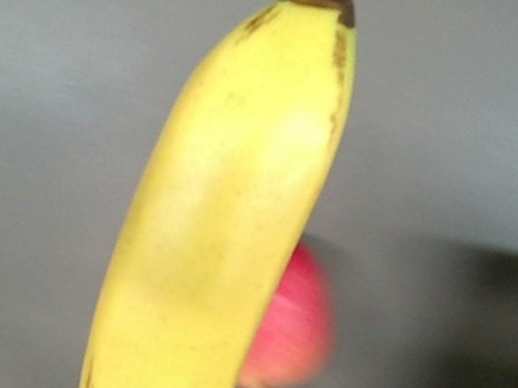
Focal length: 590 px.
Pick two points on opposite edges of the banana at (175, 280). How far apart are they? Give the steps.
Actual size ≈ 3.2 cm
Endpoints: (111, 261), (265, 308)
Size in pixels = √((265 - 111)² + (308 - 261)²) = 161 px
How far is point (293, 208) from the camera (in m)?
0.107
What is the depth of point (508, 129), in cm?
29.5
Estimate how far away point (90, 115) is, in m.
0.321
